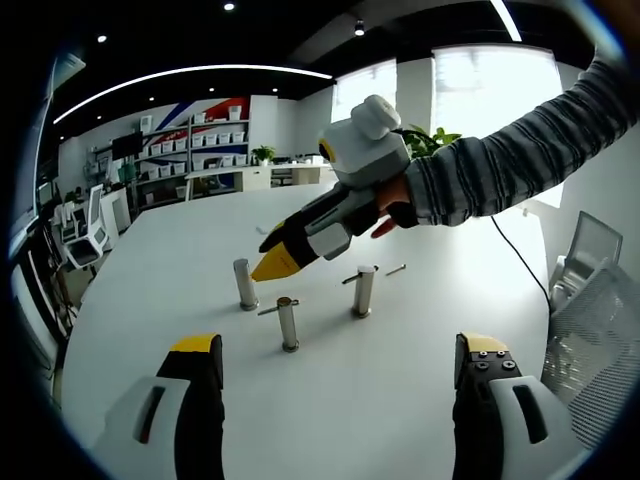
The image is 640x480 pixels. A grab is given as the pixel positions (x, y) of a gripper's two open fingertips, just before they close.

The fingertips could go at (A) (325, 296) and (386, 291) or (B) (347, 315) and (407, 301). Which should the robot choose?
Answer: A

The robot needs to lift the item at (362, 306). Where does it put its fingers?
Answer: [[344, 286], [379, 300]]

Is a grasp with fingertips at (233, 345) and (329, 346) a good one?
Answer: No

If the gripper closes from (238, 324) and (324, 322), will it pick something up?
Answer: Yes

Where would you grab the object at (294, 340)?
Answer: [[268, 316], [313, 330]]

